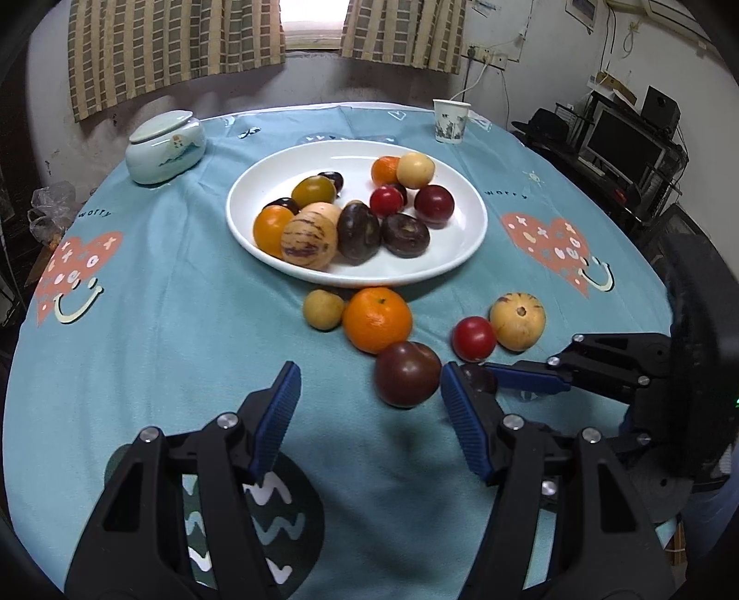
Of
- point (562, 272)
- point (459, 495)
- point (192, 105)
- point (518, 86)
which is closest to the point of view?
point (459, 495)

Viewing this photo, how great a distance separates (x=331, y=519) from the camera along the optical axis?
113 mm

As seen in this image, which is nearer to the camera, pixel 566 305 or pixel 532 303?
pixel 532 303

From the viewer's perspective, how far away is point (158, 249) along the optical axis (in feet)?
0.718

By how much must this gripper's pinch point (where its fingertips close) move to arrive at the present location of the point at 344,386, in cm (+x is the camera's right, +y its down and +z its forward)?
(-1.5, 2.3, 3.7)

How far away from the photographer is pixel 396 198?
0.245 metres

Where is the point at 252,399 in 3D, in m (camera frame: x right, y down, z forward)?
(-0.040, 0.037, 0.087)

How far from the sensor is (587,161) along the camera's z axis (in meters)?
0.863

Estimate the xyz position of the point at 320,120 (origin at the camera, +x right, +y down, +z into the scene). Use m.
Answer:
(-0.094, -0.332, 0.469)

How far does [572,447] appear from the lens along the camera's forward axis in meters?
0.063

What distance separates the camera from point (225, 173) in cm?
31.6

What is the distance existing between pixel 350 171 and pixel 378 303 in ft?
0.723

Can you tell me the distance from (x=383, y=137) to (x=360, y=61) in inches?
27.78

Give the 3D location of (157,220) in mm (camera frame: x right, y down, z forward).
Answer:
(-236, -81, 245)

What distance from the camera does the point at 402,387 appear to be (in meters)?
0.144

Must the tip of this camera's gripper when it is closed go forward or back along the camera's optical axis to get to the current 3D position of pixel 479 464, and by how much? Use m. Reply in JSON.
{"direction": "back", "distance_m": 0.063}

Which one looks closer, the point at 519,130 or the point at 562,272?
the point at 562,272

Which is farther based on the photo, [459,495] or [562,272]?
[562,272]

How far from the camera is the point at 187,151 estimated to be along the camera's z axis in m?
0.302

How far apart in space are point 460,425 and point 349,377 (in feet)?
0.307

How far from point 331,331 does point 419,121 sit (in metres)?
0.522

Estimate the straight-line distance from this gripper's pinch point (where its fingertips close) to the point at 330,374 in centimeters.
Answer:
5.1

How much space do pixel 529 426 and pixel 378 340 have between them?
10.6 cm

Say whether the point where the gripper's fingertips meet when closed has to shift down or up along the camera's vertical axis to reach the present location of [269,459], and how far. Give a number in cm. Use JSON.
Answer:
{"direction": "down", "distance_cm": 1.7}

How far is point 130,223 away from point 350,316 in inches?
11.65

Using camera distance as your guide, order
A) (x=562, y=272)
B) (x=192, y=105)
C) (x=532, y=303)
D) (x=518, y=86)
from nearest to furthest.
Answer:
1. (x=532, y=303)
2. (x=562, y=272)
3. (x=192, y=105)
4. (x=518, y=86)

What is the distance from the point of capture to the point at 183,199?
0.894 feet
